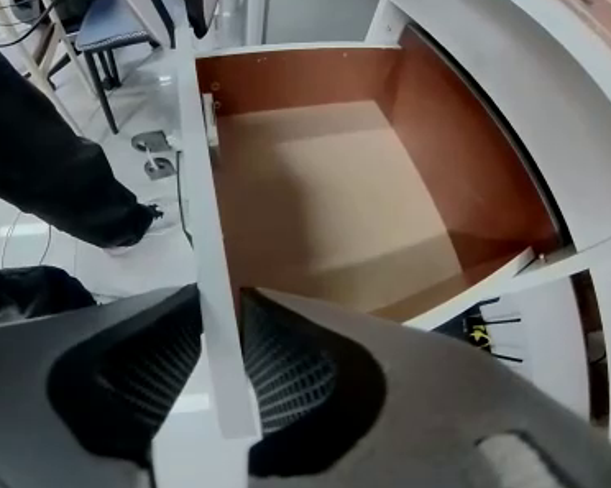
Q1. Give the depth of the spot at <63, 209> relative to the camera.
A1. About 0.32 m.

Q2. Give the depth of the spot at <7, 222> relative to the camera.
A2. About 0.53 m.

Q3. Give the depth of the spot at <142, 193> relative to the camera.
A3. About 0.69 m.

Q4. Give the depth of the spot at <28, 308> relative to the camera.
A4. About 0.31 m.

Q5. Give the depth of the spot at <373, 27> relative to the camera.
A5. About 0.25 m.

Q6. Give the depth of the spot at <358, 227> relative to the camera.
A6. About 0.27 m.

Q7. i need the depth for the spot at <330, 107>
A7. About 0.31 m.

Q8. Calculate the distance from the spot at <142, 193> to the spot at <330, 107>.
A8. About 0.69 m.

